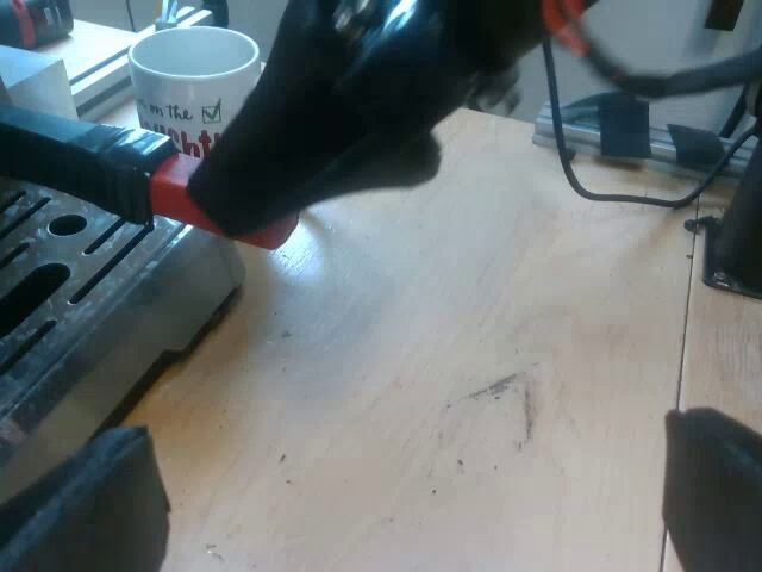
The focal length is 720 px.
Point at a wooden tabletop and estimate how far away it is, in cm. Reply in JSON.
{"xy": [476, 334], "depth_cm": 42.0}
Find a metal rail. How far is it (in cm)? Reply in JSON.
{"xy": [584, 134], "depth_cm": 58.0}
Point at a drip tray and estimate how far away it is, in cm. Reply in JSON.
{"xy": [72, 286], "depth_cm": 34.5}
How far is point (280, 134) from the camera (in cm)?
22.1
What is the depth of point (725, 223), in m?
0.472
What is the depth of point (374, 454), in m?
0.351
